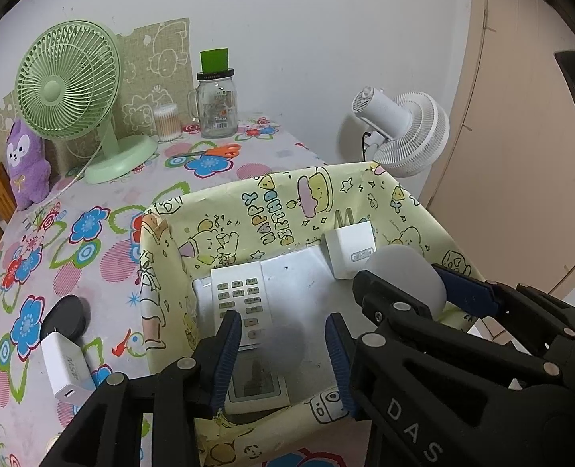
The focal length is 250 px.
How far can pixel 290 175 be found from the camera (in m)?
0.181

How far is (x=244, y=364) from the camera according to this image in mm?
151

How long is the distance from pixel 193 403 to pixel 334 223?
0.642ft

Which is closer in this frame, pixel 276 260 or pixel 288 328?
pixel 288 328

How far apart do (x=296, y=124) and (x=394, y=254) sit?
64.2cm

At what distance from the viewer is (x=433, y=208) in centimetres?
112.5

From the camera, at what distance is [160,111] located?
1.381 feet

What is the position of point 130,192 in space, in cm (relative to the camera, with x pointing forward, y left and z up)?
(33.3, 25.1, 7.2)

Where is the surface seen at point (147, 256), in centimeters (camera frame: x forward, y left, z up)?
(12.1, 7.9, -1.1)

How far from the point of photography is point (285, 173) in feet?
0.591

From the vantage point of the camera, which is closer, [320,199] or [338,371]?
[338,371]

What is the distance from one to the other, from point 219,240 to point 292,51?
585 millimetres

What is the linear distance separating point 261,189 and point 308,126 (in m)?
0.606

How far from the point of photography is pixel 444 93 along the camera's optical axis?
76.4 centimetres

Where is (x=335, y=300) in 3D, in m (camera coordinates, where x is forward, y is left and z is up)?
(0.211, -0.043, -0.059)

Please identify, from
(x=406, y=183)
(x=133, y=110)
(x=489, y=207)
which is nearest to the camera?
(x=133, y=110)

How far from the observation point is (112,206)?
31.0cm

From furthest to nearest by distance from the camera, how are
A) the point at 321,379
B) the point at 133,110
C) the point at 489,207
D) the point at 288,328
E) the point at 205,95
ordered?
the point at 489,207 > the point at 133,110 > the point at 205,95 > the point at 288,328 > the point at 321,379

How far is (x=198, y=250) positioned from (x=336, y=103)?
26.76 inches

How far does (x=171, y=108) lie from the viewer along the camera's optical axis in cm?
42.9

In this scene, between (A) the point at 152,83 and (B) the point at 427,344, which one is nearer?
(B) the point at 427,344

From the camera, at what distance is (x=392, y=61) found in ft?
2.029

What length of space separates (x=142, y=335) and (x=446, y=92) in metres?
1.232
